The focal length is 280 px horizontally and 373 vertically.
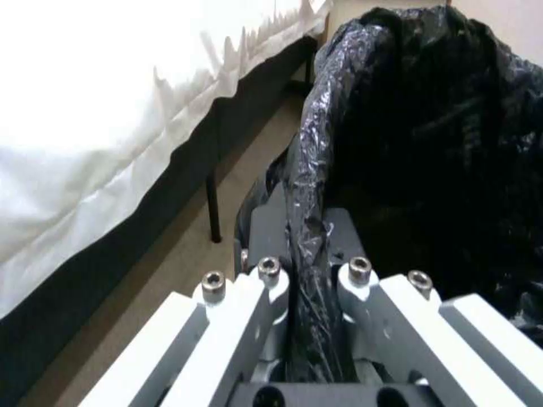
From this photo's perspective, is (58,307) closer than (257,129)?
Yes

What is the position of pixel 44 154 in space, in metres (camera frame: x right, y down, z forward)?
(-0.183, -0.030, 0.223)

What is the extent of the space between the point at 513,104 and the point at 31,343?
1.487ft

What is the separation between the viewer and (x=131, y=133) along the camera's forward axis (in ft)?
0.962

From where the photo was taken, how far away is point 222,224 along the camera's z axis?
0.804 m

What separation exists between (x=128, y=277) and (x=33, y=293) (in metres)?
0.399

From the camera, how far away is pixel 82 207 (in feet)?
0.879

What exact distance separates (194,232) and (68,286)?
454 mm

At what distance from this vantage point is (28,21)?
20.8cm

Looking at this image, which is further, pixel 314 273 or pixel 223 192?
pixel 223 192

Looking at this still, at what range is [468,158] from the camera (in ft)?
0.586

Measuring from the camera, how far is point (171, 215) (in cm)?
50.1

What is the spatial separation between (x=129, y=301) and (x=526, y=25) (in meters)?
1.573

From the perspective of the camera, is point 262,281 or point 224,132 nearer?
point 262,281

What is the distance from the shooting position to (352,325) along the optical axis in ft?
0.287

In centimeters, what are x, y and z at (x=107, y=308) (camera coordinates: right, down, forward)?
(-36.0, 17.6, 60.9)

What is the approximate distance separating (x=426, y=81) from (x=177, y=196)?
0.439 m

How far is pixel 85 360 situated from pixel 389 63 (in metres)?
0.643

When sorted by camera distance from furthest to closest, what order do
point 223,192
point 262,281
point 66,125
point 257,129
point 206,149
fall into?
point 257,129 > point 223,192 > point 206,149 > point 66,125 > point 262,281

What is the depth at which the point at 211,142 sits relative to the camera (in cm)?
58.6

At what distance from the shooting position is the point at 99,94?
25.7 cm

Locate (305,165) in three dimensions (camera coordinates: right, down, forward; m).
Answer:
(0.013, -0.011, 0.104)

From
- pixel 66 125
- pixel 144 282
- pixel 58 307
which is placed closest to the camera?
pixel 66 125
